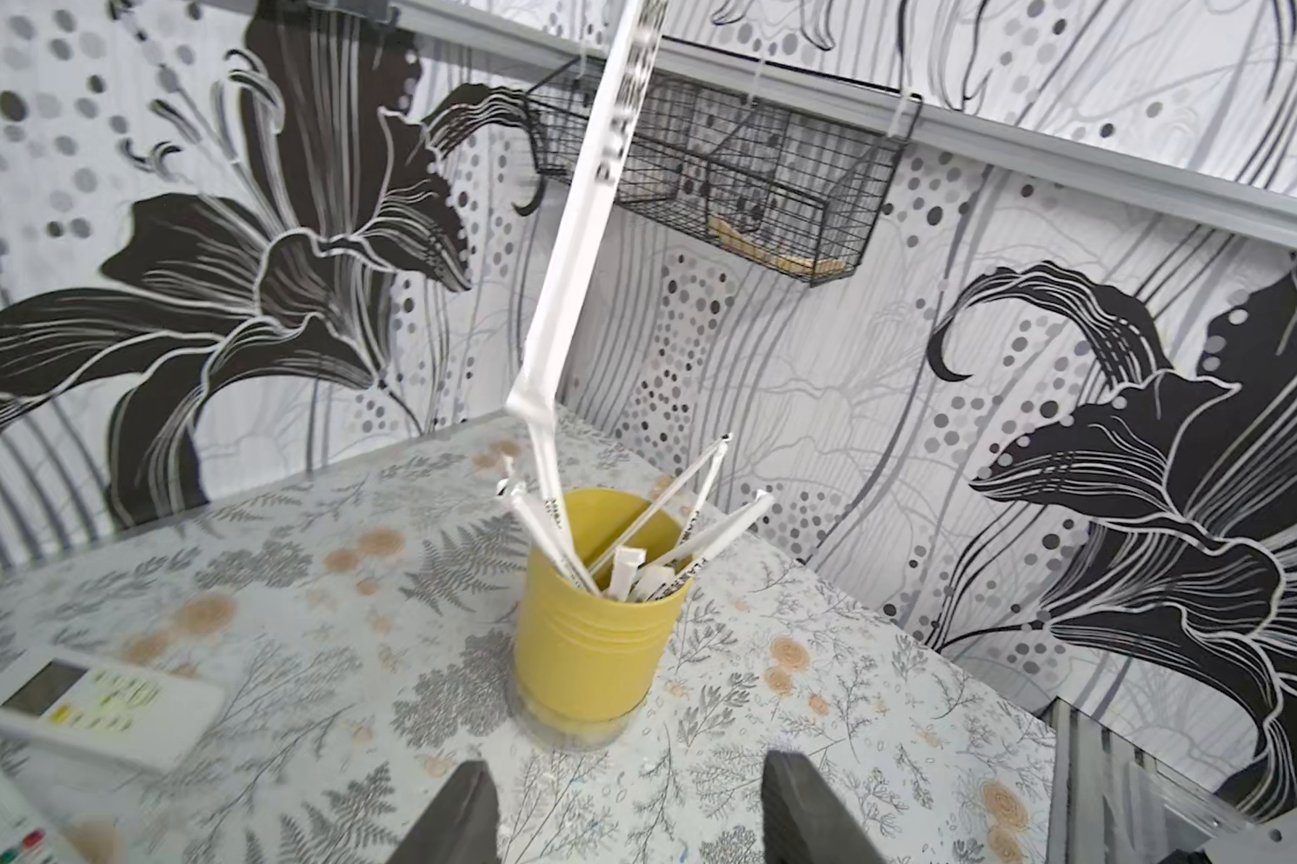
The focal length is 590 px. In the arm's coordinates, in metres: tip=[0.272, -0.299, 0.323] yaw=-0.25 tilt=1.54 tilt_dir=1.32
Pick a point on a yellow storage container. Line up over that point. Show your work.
Yellow storage container: pixel (593, 645)
Where the gripper would land: below the image
Gap right in the image ≈ 0.032 m
Gap up in the image ≈ 0.215 m
Image right, in the arm's axes = (cos(yaw), sin(yaw)) = (cos(-0.25), sin(-0.25)) = (0.969, -0.247)
Image up, in the arm's axes = (-sin(yaw), cos(yaw)) = (0.247, 0.969)
Move = gap right × image right + gap up × image up = 0.032 × (0.969, -0.247) + 0.215 × (0.247, 0.969) = (0.084, 0.200) m
Target = tip + move = (0.272, -0.299) + (0.084, 0.200) = (0.356, -0.099) m
Distance to move = √(0.084² + 0.200²) = 0.217 m
Lined up to begin with (within 0.02 m)? 0.217 ≥ 0.02, so no
